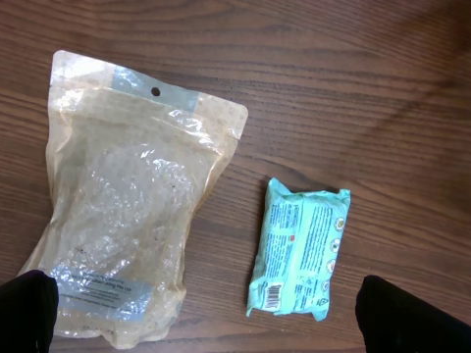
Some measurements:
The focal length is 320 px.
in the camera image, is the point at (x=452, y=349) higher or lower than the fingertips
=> lower
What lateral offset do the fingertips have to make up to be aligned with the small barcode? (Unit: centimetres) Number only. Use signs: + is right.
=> +6.4
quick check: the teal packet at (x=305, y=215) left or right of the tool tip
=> right
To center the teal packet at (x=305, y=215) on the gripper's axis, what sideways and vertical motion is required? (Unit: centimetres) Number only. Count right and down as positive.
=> (+8.9, +7.8)
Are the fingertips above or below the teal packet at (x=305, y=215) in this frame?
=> below
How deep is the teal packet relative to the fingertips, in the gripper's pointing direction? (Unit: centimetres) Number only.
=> 16.2
